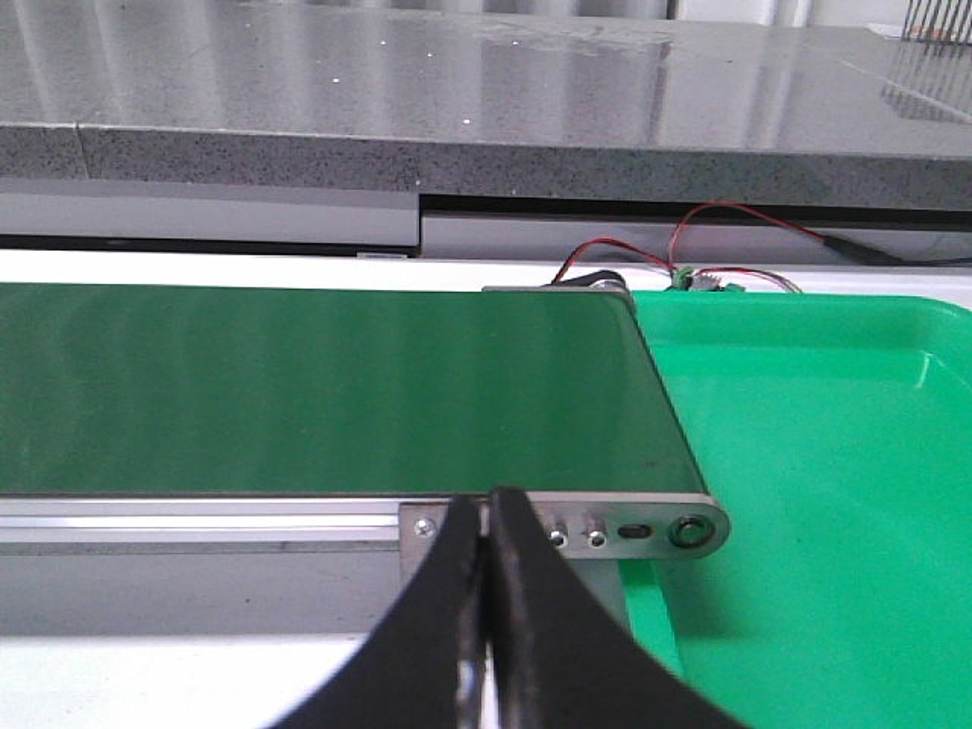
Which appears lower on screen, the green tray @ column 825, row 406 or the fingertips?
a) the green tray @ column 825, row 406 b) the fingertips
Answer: b) the fingertips
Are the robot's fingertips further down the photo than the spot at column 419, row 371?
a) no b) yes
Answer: b) yes
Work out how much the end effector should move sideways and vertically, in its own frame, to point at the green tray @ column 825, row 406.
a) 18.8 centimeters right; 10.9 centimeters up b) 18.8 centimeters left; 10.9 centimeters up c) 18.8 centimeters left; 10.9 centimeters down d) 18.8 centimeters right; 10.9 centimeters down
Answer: d) 18.8 centimeters right; 10.9 centimeters down
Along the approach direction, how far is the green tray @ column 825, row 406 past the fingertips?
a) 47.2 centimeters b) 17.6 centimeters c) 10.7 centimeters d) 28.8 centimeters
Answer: d) 28.8 centimeters
